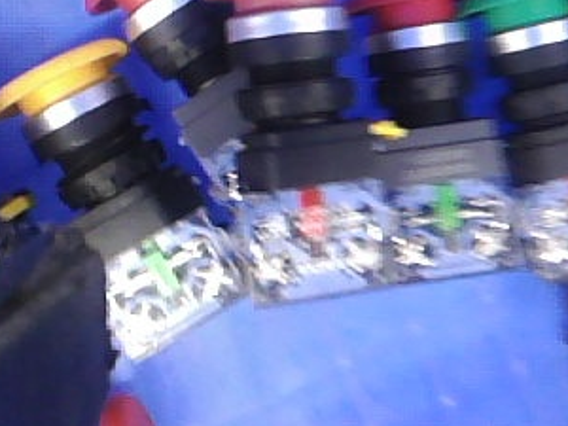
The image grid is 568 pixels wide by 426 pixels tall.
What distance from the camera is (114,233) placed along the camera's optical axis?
235 mm

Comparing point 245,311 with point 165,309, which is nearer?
point 165,309

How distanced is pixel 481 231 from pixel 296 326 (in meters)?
0.061

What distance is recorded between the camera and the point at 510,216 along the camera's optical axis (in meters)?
0.235

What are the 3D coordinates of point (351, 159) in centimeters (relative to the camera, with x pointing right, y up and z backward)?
(1.5, 1.2, -21.1)

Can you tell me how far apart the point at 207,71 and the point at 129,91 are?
20mm

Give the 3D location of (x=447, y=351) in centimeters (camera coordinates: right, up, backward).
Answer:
(4.6, -3.8, -26.5)

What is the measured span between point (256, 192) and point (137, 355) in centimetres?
5.6

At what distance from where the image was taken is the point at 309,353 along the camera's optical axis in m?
0.266

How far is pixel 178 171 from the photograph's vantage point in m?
0.243

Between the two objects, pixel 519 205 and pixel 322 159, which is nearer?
pixel 322 159

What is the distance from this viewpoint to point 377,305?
0.265 m

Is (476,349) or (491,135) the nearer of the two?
(491,135)

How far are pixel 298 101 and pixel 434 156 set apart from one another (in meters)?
0.043

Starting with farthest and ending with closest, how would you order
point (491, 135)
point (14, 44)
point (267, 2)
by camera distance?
point (14, 44)
point (491, 135)
point (267, 2)

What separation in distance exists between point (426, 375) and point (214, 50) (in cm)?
10.8

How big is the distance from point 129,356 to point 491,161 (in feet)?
0.331

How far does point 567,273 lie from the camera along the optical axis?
23.6 centimetres

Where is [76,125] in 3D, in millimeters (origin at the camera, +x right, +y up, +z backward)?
(-50, 21, -232)

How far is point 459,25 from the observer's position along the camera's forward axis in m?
0.233

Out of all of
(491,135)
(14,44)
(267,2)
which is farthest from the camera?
(14,44)

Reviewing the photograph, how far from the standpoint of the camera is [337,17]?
0.211 metres

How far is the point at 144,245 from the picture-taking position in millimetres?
236
